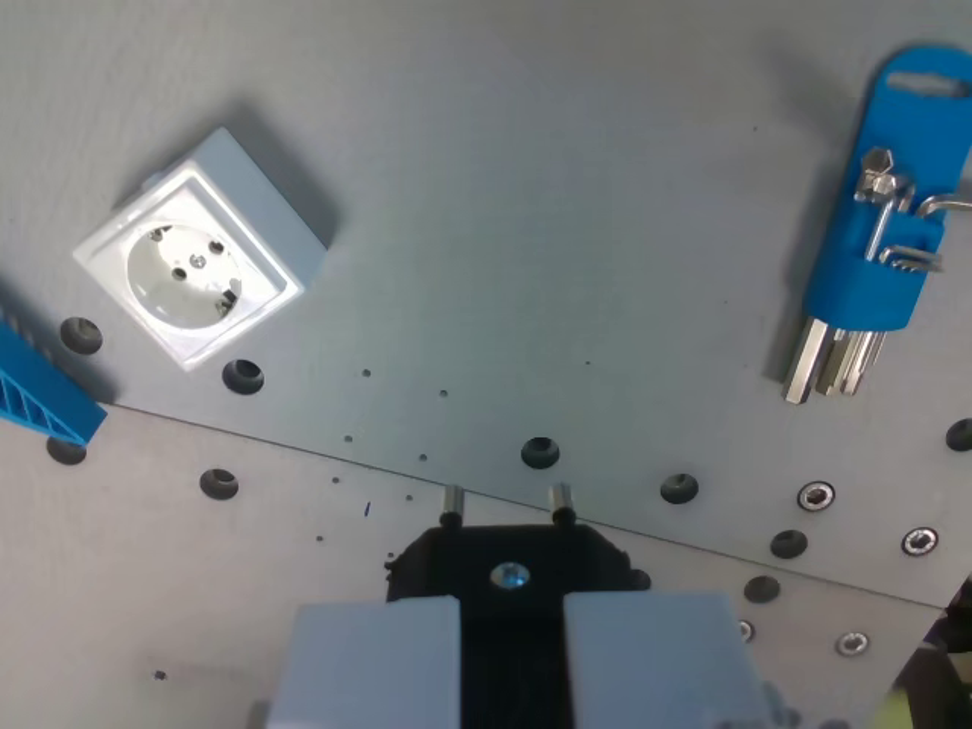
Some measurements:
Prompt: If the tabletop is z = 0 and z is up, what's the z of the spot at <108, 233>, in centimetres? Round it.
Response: 5cm

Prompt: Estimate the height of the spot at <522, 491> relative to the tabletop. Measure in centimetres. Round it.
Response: 0cm

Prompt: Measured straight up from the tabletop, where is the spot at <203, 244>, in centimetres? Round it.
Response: 3cm

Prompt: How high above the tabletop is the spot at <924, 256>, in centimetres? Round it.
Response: 2cm

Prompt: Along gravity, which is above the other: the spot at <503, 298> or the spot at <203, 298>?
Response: The spot at <203, 298>

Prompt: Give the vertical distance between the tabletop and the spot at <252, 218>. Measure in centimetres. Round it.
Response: 4cm

